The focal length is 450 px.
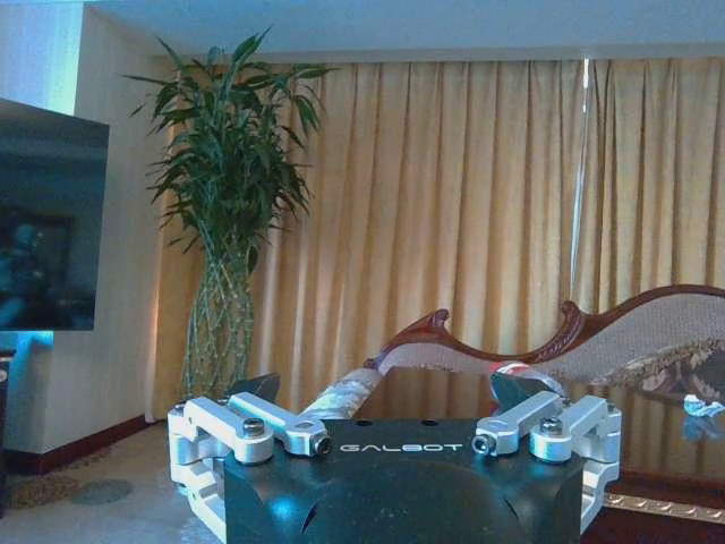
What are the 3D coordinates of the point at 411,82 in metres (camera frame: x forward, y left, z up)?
(2.649, -0.275, 1.166)

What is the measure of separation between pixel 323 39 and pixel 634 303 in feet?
6.702

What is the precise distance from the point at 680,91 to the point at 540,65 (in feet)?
2.497

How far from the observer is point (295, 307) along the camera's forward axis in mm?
2674

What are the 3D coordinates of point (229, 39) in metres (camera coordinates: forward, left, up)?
(2.454, 0.756, 1.323)

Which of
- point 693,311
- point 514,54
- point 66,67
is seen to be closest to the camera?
point 693,311

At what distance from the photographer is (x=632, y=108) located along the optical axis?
2472 mm

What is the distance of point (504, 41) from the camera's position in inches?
92.01

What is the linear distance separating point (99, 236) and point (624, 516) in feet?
7.207

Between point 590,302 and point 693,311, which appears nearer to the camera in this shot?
point 693,311

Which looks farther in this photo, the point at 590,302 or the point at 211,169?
the point at 590,302

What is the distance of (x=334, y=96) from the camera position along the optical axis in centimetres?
270.9

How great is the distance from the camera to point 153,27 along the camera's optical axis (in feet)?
7.749

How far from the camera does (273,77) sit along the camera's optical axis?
6.843 feet

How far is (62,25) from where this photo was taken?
217.2cm

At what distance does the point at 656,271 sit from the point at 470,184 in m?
1.113

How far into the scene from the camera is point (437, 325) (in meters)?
2.033

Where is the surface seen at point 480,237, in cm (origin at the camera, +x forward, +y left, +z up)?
(254.4, -65.7, 22.9)

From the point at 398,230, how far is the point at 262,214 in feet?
3.003

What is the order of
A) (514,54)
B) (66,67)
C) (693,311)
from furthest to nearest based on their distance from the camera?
(514,54), (66,67), (693,311)

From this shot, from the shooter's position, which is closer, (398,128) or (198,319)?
(198,319)

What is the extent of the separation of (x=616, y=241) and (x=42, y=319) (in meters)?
2.848

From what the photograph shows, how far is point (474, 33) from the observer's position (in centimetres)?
227.0
